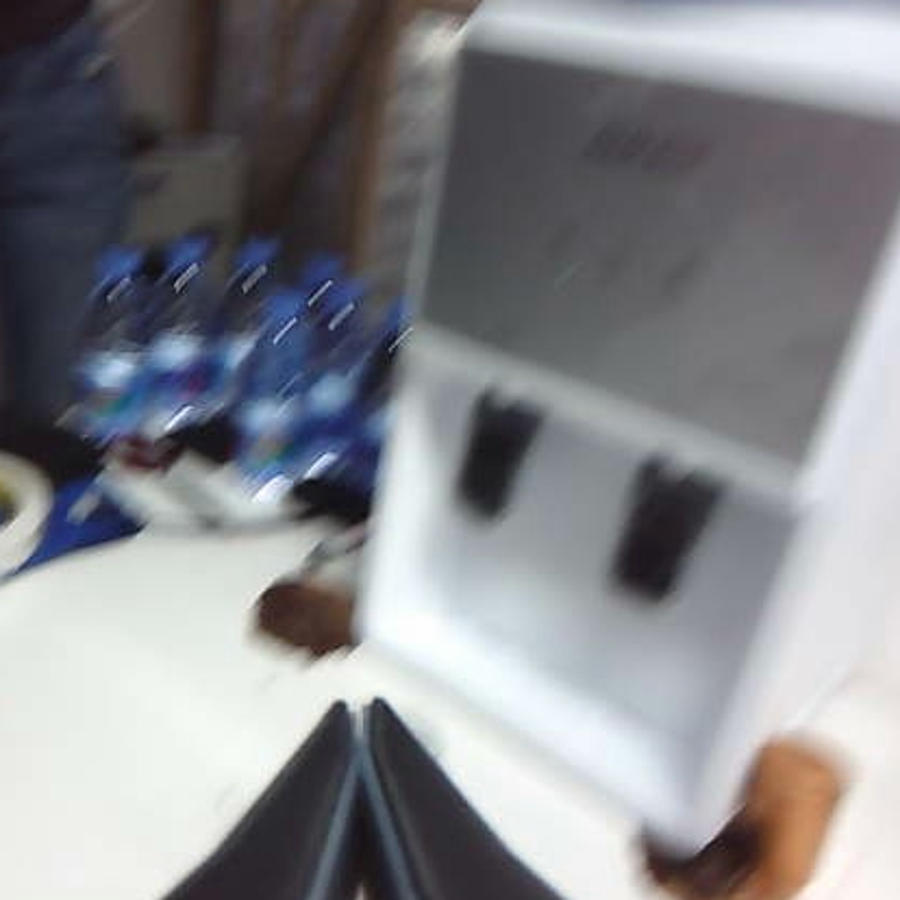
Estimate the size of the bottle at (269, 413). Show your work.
Actual span ≈ 18.0 cm
Endpoints: (258, 497), (287, 291)
Apparent span = √((287 − 258)² + (497 − 291)²) = 208 px
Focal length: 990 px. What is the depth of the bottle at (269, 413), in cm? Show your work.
Distance = focal length × actual span / apparent span = 990 × 18.0 / 208 = 85.7 cm
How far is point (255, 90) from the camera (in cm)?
260.8
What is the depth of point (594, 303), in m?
0.475
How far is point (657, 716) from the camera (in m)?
0.583
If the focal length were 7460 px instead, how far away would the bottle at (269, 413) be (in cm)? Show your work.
Distance = focal length × actual span / apparent span = 7460 × 18.0 / 208 = 645.6 cm
